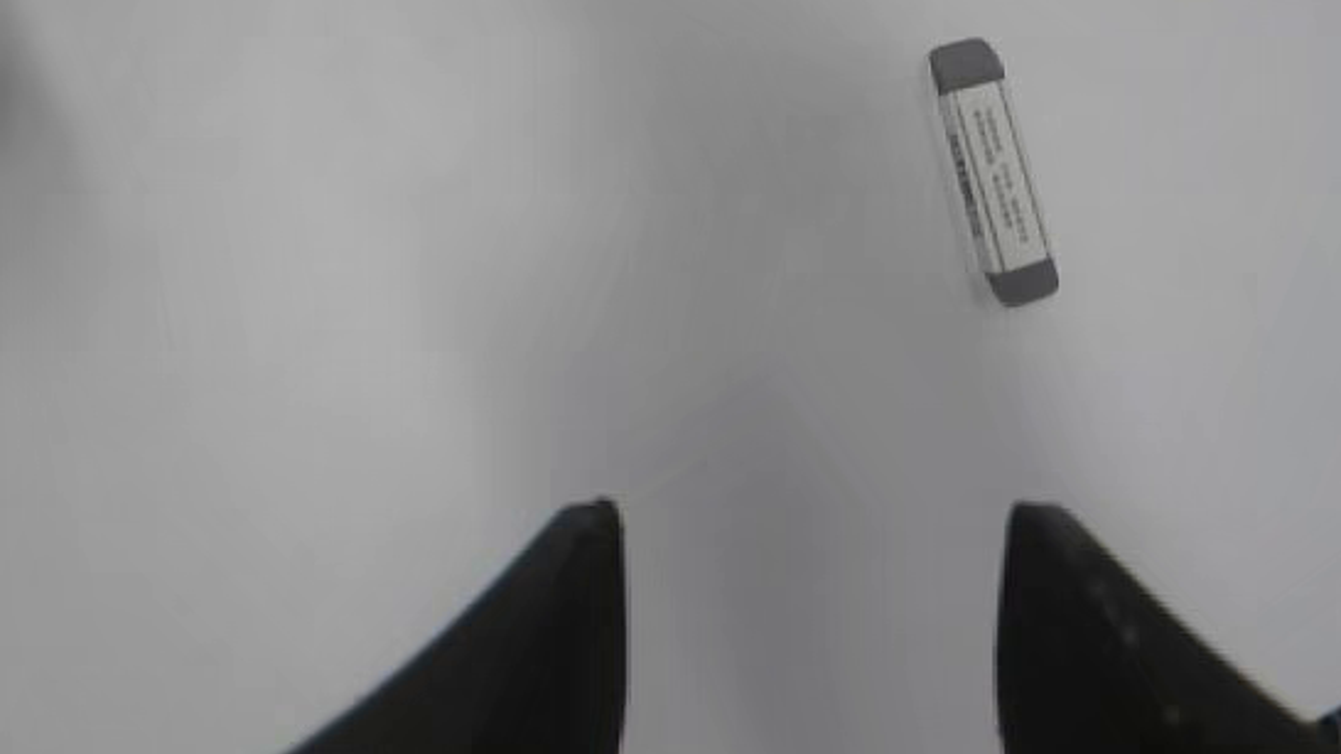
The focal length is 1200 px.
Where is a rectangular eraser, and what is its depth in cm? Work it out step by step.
Location: (968, 72)
Edge pixels: (957, 41), (1026, 300)
Span in the image = sqrt((1026 - 957)^2 + (300 - 41)^2) = 268 px
Physical span: about 6.6 cm
Distance = focal length * physical span / span in the image = 1200 * 6.6 / 268 = 29.6 cm
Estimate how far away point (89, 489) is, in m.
0.271
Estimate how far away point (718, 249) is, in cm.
29.1
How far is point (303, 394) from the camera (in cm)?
27.7
